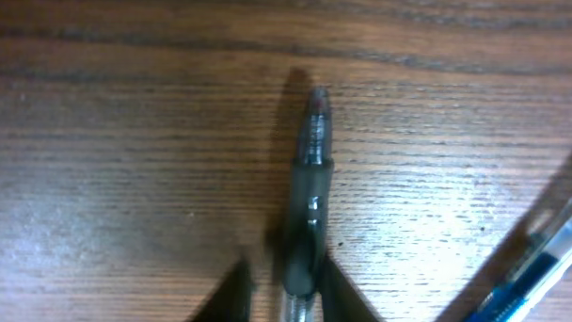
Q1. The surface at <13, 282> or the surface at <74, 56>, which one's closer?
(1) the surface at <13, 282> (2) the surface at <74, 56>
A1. 2

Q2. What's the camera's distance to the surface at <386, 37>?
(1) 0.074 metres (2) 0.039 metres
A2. 1

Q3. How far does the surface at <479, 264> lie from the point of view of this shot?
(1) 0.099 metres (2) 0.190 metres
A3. 1

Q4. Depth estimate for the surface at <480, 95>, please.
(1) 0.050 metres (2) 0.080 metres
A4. 2

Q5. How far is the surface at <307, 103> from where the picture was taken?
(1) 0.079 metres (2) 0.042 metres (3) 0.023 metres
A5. 1

